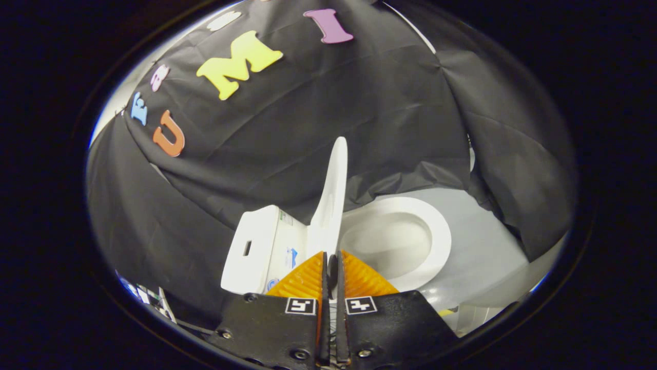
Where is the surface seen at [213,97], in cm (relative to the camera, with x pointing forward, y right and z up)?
(54.7, -61.9, 53.5)

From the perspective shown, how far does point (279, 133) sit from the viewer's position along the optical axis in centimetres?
80.7

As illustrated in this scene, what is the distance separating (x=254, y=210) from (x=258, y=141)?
0.670 metres

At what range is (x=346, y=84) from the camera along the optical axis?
2.137 ft

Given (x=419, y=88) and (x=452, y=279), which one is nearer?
(x=452, y=279)

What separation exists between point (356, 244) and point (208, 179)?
41.45 inches

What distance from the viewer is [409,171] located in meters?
1.055

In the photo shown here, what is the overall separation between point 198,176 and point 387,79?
1337 mm

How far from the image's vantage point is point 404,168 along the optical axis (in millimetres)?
1036

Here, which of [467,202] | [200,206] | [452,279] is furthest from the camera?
[200,206]

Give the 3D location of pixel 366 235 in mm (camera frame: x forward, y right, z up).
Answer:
(579, 121, -203)

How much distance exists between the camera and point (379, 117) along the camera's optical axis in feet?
2.655

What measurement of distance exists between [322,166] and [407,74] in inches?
31.42

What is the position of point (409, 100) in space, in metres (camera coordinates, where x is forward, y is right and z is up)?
(0.696, 0.406, 0.530)

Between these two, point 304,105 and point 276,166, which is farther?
point 276,166

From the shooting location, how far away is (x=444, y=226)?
0.378 m

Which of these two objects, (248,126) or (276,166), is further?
(276,166)

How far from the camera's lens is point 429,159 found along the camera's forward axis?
924 mm

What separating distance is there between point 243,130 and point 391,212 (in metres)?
0.843

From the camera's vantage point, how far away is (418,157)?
0.940 meters

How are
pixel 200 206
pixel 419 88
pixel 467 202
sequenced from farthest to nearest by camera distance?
pixel 200 206, pixel 467 202, pixel 419 88

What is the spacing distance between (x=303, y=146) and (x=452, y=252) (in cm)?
101.8

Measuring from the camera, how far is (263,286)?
0.313 m
